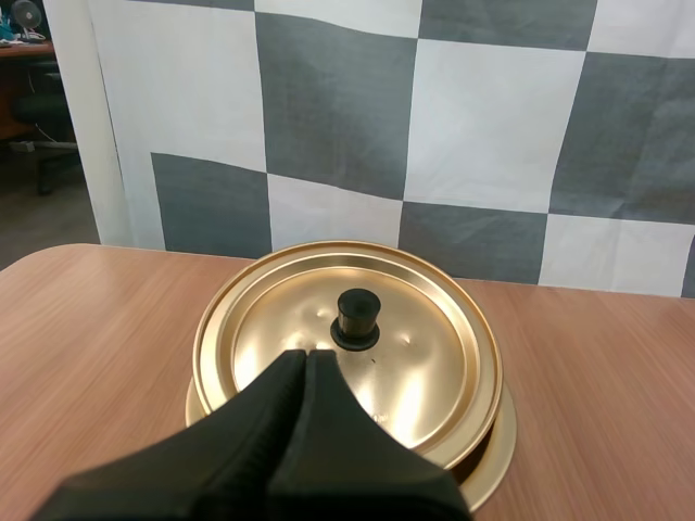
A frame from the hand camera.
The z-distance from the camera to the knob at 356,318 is 214 millimeters.
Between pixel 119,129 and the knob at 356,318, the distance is 448 millimeters.
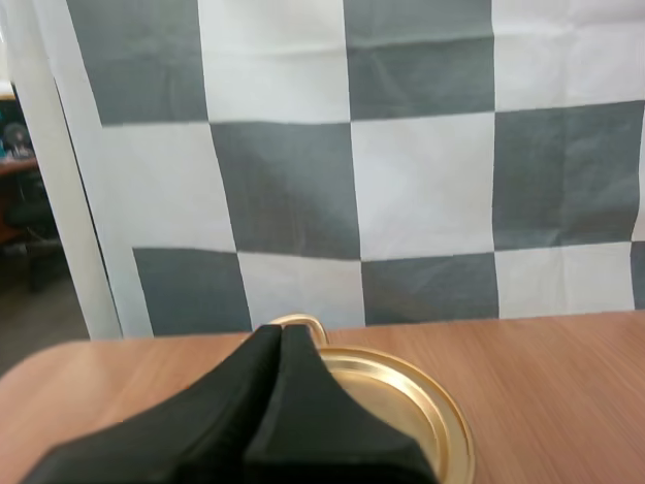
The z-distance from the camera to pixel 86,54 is 454 millimeters.
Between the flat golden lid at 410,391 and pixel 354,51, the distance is 345 millimeters.
